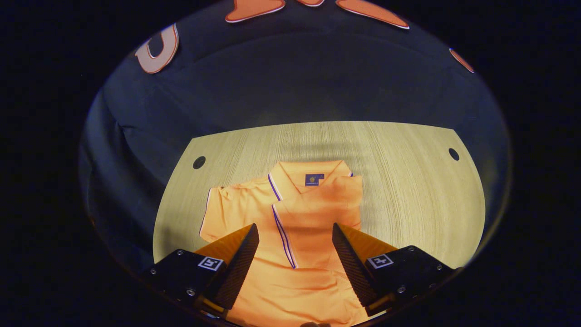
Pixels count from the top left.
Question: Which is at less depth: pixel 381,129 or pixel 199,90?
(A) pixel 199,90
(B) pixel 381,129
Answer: (A)

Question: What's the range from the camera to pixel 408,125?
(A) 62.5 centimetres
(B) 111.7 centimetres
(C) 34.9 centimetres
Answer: (C)

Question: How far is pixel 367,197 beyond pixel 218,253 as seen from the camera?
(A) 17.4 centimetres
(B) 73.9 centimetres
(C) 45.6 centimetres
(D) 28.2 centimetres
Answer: (A)

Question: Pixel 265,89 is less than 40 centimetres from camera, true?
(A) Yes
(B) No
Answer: (A)

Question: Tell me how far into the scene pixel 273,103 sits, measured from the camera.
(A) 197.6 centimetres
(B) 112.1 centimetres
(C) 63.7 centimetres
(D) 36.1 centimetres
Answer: (D)

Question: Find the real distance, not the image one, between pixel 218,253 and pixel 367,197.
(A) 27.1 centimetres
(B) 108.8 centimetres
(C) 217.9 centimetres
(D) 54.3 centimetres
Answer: (A)

